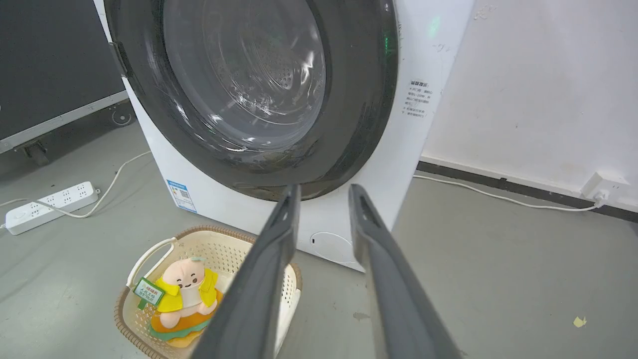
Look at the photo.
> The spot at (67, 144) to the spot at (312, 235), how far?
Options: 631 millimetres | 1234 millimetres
1234 millimetres
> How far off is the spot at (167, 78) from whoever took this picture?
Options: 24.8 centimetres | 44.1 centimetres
44.1 centimetres
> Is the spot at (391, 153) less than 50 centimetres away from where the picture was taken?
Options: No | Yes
Yes
